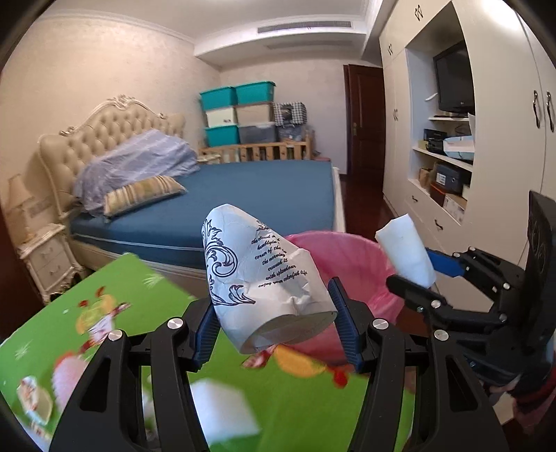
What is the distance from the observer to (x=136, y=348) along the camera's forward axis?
0.059 m

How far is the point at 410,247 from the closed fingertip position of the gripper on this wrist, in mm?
115

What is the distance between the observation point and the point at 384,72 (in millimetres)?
1897

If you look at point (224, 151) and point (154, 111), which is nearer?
point (154, 111)

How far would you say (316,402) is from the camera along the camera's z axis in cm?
15.9

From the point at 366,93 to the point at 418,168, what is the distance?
7.019ft

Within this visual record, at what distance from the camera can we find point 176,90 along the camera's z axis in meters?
2.369

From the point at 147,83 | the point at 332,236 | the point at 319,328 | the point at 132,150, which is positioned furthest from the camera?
the point at 147,83

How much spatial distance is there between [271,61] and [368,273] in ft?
13.837

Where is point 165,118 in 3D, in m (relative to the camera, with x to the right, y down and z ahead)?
(-1.468, -1.446, 2.217)

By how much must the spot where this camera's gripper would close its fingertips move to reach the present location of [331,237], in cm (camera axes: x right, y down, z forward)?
(10.3, -2.0, 28.9)

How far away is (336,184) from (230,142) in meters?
2.157

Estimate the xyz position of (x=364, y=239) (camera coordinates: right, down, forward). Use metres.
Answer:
(0.161, 0.018, 0.384)

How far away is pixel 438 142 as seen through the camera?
1.178 metres

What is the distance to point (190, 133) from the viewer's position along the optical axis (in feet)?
9.322

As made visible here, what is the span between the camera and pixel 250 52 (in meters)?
2.782

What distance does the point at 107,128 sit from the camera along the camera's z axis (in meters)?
1.393

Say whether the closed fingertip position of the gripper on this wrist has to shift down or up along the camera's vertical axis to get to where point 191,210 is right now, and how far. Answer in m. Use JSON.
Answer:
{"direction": "up", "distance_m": 0.129}

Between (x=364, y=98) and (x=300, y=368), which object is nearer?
(x=300, y=368)

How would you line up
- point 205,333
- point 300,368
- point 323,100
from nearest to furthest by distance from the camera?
1. point 205,333
2. point 300,368
3. point 323,100

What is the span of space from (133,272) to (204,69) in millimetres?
4017

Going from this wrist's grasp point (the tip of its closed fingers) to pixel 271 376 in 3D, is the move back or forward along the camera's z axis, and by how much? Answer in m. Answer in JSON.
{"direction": "forward", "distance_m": 0.060}

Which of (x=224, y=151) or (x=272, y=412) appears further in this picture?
(x=224, y=151)

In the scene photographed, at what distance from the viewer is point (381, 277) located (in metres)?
0.337

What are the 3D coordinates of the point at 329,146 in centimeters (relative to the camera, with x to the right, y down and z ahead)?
(90.4, -151.7, 363.2)

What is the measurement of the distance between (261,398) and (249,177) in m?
1.481

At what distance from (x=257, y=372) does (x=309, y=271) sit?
17.2 centimetres
